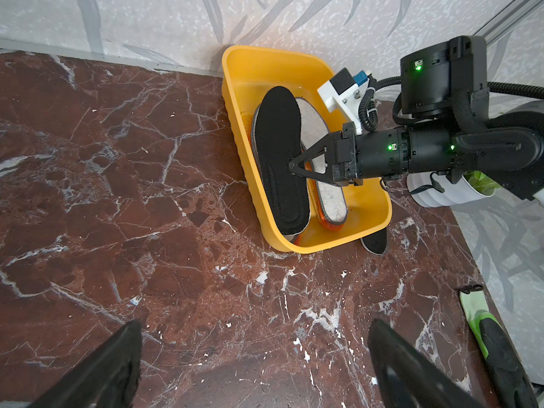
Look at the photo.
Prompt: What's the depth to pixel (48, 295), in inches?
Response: Somewhere near 9.4 inches.

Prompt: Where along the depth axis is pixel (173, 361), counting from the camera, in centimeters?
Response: Somewhere near 27.1 centimeters.

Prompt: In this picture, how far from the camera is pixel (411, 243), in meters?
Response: Its depth is about 0.520 meters.

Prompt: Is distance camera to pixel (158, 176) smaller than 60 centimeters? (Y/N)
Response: Y.

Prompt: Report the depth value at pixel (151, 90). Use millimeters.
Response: Pixel (151, 90) sits about 377 millimeters away.

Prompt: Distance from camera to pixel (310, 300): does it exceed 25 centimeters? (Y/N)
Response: Y.

